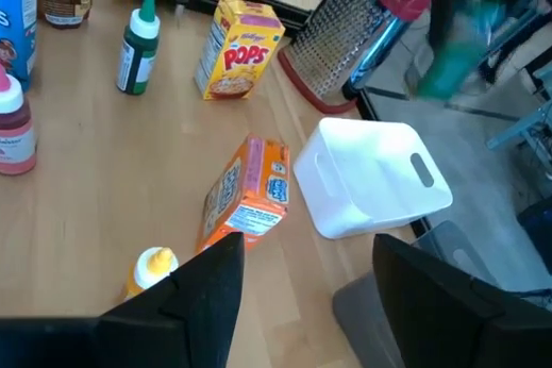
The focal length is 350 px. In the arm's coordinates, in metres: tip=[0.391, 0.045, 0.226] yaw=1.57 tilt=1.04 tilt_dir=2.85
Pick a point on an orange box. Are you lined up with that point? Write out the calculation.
Orange box: at (250, 197)
Where the gripper would land if lowered straight down: (165, 360)
Gap right in the picture ≈ 0.022 m
Gap up in the picture ≈ 0.098 m
Picture right, in the arm's axes = (cos(yaw), sin(yaw)) = (cos(1.57), sin(1.57)) = (0.001, 1.000)
Picture up, in the arm's axes = (-sin(yaw), cos(yaw)) = (-1.000, 0.001)
Move = gap right * picture right + gap up * picture up = 0.022 * (0.001, 1.000) + 0.098 * (-1.000, 0.001) = (-0.098, 0.022) m
New position = tip + move = (0.391, 0.045) + (-0.098, 0.022) = (0.293, 0.067) m
Length of the move = sqrt((-0.098)^2 + 0.022^2) = 0.100 m
Lined up (within 0.02 m)? 0.100 >= 0.02, so no
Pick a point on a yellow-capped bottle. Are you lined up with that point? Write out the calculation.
Yellow-capped bottle: at (154, 265)
Where the gripper would land if lowered straight down: (165, 360)
Gap right in the picture ≈ -0.034 m
Gap up in the picture ≈ 0.041 m
Picture right, in the arm's axes = (cos(yaw), sin(yaw)) = (cos(1.57), sin(1.57)) = (0.001, 1.000)
Picture up, in the arm's axes = (-sin(yaw), cos(yaw)) = (-1.000, 0.001)
Move = gap right * picture right + gap up * picture up = -0.034 * (0.001, 1.000) + 0.041 * (-1.000, 0.001) = (-0.041, -0.034) m
New position = tip + move = (0.391, 0.045) + (-0.041, -0.034) = (0.350, 0.011) m
Length of the move = sqrt((-0.041)^2 + (-0.034)^2) = 0.053 m
Lined up (within 0.02 m)? 0.053 >= 0.02, so no
